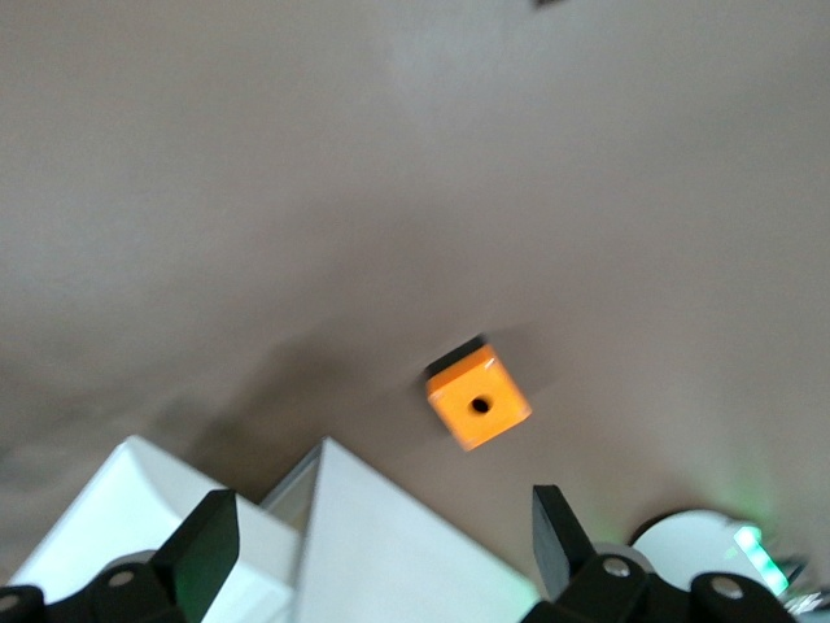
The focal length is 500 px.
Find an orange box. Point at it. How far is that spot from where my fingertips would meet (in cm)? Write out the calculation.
Where the fingertips would meet: pixel (384, 496), depth ≈ 16.4 cm
Orange box: pixel (474, 395), depth ≈ 49.1 cm
Ahead = object depth - fingertip depth = 49.1 - 16.4 = 32.7 cm
Right of the fingertips ≈ 6.5 cm
Down from the fingertips ≈ 2.0 cm
Total distance = sqrt(ahead^2 + right^2 + down^2) = sqrt(32.7^2 + 6.5^2 + 2.0^2) = 33.4 cm
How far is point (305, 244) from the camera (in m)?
0.494
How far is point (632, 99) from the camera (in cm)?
46.1
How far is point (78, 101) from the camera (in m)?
0.441
